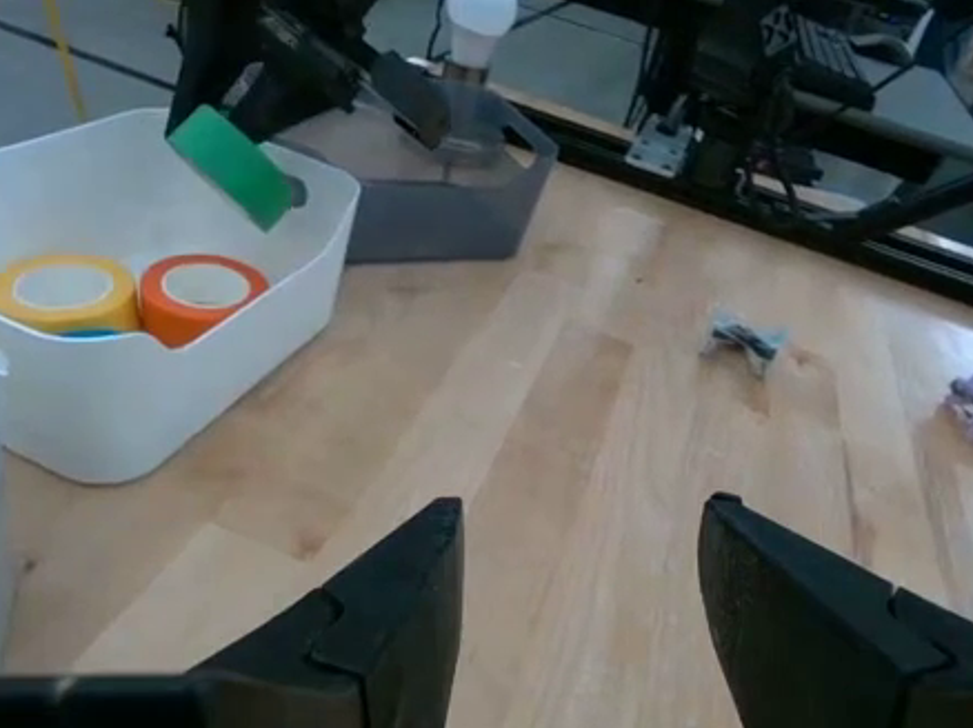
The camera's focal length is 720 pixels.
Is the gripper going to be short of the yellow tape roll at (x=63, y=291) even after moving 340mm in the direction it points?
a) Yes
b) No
b)
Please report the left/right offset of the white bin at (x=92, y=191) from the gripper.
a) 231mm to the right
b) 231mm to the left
b)
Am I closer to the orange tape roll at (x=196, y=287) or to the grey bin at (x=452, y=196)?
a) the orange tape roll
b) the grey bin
a)
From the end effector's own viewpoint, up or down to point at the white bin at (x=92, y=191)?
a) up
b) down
a)
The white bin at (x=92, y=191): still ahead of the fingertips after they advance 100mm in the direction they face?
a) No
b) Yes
b)
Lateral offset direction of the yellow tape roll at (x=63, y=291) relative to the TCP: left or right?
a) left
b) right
a)
